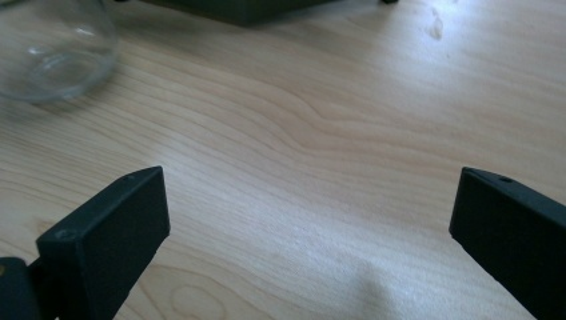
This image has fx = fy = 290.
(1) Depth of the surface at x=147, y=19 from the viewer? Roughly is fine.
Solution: 0.23 metres.
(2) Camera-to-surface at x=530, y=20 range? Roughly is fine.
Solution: 0.24 metres.
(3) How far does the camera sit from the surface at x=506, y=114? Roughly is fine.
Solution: 0.18 metres.
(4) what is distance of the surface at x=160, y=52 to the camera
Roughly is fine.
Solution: 0.21 metres.
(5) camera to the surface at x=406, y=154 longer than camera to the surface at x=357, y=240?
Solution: Yes.
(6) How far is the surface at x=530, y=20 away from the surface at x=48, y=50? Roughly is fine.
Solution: 0.38 metres.
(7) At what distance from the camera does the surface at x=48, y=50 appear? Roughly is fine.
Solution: 0.21 metres.
